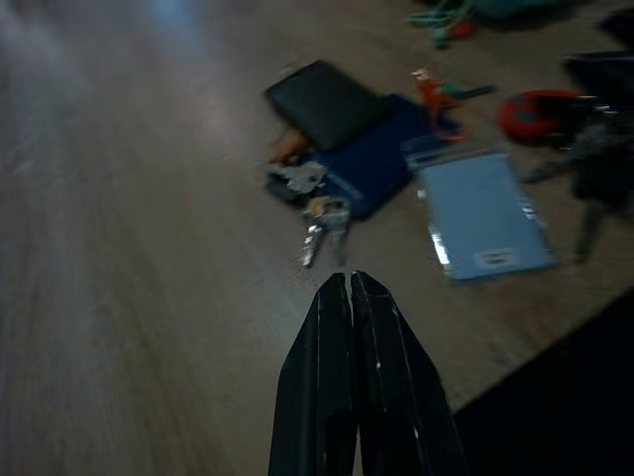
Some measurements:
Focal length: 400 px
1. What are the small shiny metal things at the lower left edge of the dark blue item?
They're keys.
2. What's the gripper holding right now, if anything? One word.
Nothing
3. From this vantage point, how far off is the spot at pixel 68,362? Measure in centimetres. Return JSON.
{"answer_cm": 24.9}
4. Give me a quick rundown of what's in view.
A dim, blurry view of a wood-look surface with small items scattered toward the top and right. There are keys by a dark blue item with a black rectangular item on it, a light blue rectangle in what looks like a clear sleeve, and some red, orange and dark items. Black gripper fingers come up from the bottom edge.
